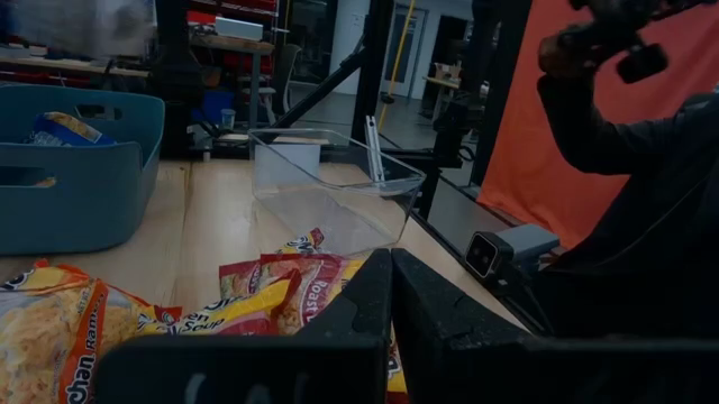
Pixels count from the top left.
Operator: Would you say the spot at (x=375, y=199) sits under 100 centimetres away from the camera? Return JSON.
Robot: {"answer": true}
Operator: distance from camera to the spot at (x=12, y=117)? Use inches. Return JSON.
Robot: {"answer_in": 18.6}
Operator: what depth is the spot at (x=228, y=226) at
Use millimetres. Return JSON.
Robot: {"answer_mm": 469}
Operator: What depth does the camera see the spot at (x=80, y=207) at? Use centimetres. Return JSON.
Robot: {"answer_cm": 34.4}
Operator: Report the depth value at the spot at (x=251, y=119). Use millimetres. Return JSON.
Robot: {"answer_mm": 2729}
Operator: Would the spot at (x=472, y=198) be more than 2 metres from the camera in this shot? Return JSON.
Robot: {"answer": true}
